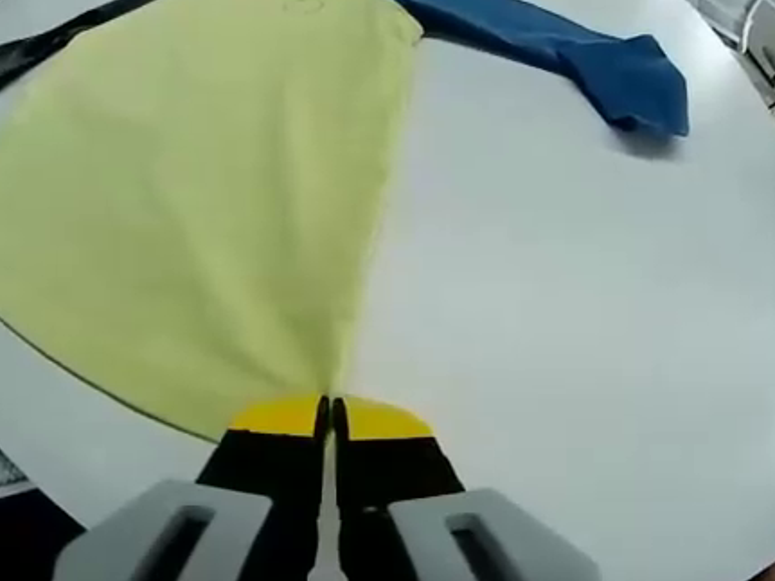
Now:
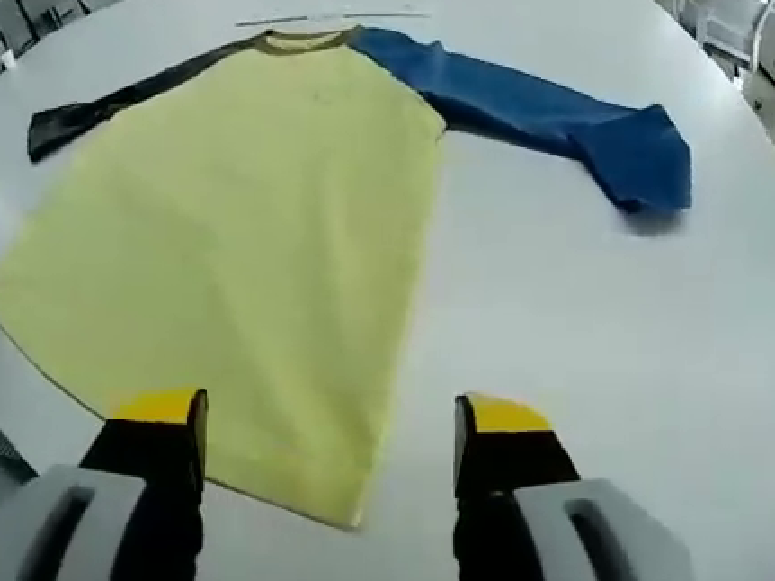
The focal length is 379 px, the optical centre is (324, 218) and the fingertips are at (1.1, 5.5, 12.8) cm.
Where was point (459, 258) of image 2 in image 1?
[436, 160]
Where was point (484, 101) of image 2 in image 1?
[466, 12]
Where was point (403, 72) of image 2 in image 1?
out of view
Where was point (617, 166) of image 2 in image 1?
[610, 85]
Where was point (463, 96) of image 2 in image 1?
[443, 6]
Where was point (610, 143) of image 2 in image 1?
[602, 63]
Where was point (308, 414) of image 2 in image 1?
[263, 338]
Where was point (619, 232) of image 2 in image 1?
[610, 150]
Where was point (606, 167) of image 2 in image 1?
[597, 85]
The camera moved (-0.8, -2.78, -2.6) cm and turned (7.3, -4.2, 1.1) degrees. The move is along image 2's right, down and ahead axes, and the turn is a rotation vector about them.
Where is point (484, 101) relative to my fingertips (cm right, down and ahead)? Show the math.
Same point in image 1: (466, 12)
Lens distortion: too large to triangulate
Estimated depth ≈ 26.1 cm
Right of the camera ≈ 12.2 cm
Down from the camera ≈ -8.9 cm
Offset = (right, down, depth) - fingertips = (12.2, -8.9, 26.1) - (1.1, 5.5, 12.8) = (11.1, -14.4, 13.3) cm
Would closing now pinch that exact spot? no
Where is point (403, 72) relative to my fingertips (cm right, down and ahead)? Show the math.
Same point in image 1: out of view, so can't triangulate
Estimated depth ≈ 30.6 cm
Right of the camera ≈ 6.9 cm
Down from the camera ≈ -12.6 cm
Offset = (right, down, depth) - fingertips = (6.9, -12.6, 30.6) - (1.1, 5.5, 12.8) = (5.8, -18.1, 17.8) cm
Would closing now pinch that exact spot? no
